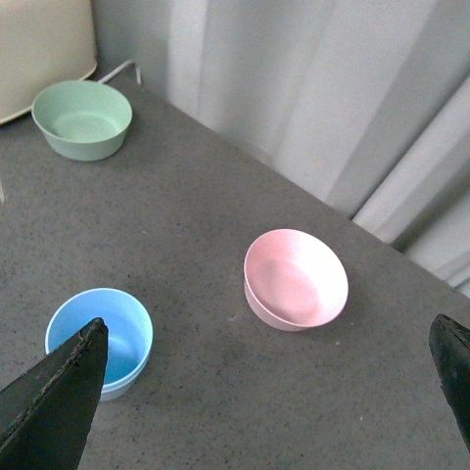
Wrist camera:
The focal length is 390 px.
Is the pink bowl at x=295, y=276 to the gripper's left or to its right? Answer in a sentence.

I'd say right.

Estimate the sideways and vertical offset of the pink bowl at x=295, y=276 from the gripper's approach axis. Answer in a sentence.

You'd move 0.065 metres right and 0.211 metres down.

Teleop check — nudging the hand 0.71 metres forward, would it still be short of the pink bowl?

No.

